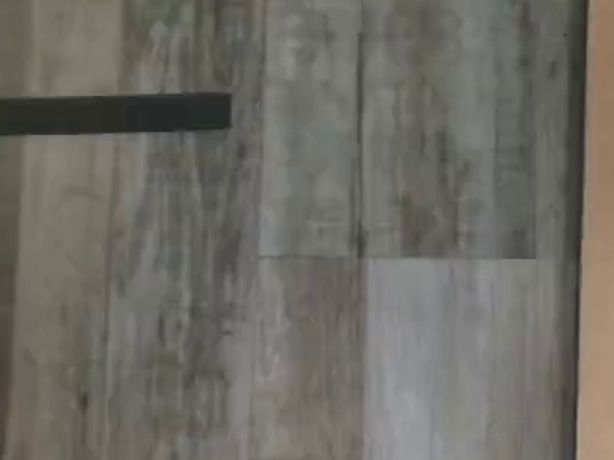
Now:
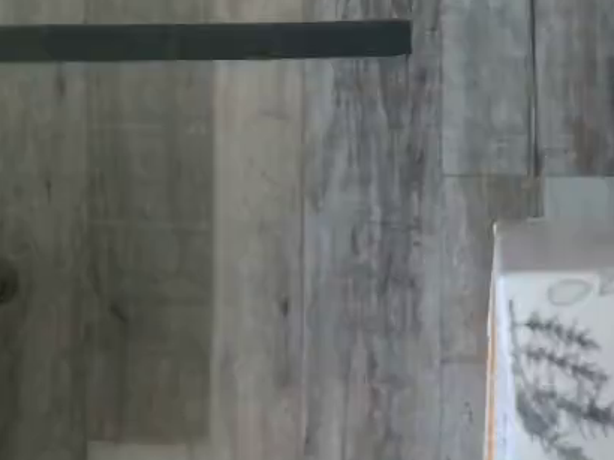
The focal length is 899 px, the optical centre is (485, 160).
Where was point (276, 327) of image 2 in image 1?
[74, 422]
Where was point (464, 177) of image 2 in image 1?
[282, 259]
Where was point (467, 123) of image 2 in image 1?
[288, 201]
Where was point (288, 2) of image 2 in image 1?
[103, 75]
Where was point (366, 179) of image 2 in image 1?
[176, 261]
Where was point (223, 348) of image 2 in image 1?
[18, 444]
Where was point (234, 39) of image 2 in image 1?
[46, 112]
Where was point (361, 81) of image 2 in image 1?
[176, 156]
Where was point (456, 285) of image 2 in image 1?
[269, 378]
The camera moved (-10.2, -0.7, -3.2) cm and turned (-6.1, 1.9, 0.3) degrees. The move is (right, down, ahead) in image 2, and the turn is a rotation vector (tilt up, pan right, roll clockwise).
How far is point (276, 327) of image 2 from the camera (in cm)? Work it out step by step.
Same point in image 1: (74, 422)
Lens distortion: small
Corrected for the turn = (74, 422) rotated by (6.1, -1.9, -0.3) degrees = (49, 326)
Parallax in x = 49 - 276 = -227 px
Pixels from centre = 49 - 485 = -436 px
Depth = (focal length × move right - pixels from centre × move ahead) / parallax = (899 × (-10.2) - (-436) × (-3.2)) / (-227) = (-9169.8 - 1395.2) / (-227) = -10565 / (-227) = 46.5 cm
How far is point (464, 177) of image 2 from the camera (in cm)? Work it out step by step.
Same point in image 1: (282, 259)
Lens distortion: small
Corrected for the turn = (282, 259) rotated by (6.1, -1.9, -0.3) degrees = (252, 164)
Parallax in x = 252 - 464 = -212 px
Pixels from centre = 252 - 485 = -233 px
Depth = (focal length × move right - pixels from centre × move ahead) / parallax = (899 × (-10.2) - (-233) × (-3.2)) / (-212) = (-9169.8 - 745.6) / (-212) = -9915.4 / (-212) = 46.8 cm
